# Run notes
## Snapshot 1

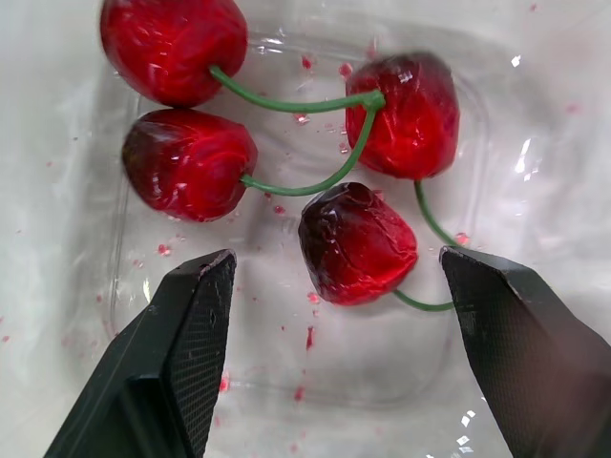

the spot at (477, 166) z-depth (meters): 0.106
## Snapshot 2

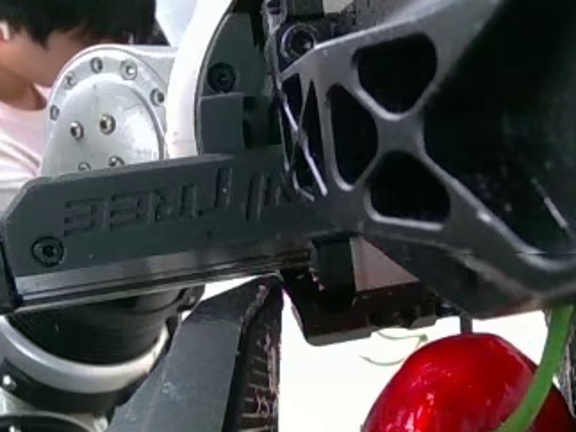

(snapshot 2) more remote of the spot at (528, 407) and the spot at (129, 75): spot at (129, 75)
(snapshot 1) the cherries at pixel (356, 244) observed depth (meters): 0.091
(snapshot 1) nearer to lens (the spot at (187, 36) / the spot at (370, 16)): spot at (187, 36)
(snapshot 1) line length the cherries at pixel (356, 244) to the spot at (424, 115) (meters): 0.033
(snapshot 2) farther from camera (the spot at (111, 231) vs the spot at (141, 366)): spot at (141, 366)
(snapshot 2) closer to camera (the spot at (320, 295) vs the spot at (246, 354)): spot at (246, 354)
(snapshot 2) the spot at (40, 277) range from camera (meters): 0.100
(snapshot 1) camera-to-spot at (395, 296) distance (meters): 0.108
